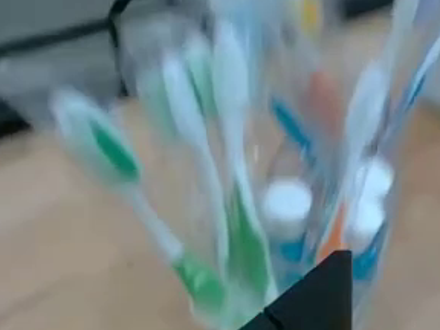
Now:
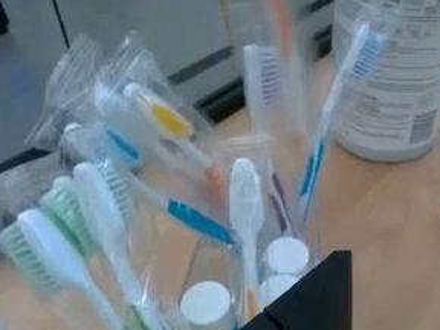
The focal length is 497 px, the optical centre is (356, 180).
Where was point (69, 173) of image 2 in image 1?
[208, 38]
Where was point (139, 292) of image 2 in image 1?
[243, 168]
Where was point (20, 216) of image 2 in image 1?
[168, 63]
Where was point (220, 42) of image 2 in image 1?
out of view
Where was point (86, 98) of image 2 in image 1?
out of view
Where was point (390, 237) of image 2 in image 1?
out of view
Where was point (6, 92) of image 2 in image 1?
out of view
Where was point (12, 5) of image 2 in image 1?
out of view
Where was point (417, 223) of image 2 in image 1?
out of view
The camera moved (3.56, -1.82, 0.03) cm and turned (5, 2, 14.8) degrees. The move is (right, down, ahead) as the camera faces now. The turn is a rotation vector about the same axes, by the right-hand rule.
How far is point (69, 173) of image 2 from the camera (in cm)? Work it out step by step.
In image 1: (208, 38)
Lens distortion: small
Without the rotation = (208, 38) rotated by (-5, -2, -14.8) degrees = (166, 126)
Parallax in x = 166 - 69 = 97 px
Pixels from centre = 166 - 356 = -190 px
Depth = (focal length · move right - pixels from centre · move ahead) / parallax = (497 · 3.56 - (-190) · 0.03) / 97 = (1769.32 - (-5.7)) / 97 = 1775.02 / 97 = 18.3 cm
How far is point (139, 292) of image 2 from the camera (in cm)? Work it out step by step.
In image 1: (243, 168)
Lens distortion: small
Without the rotation = (243, 168) rotated by (-5, -2, -14.8) degrees = (231, 243)
Parallax in x = 231 - 139 = 92 px
Pixels from centre = 231 - 356 = -125 px
Depth = (focal length · move right - pixels from centre · move ahead) / parallax = (497 · 3.56 - (-125) · 0.03) / 92 = (1769.32 - (-3.75)) / 92 = 1773.07 / 92 = 19.3 cm
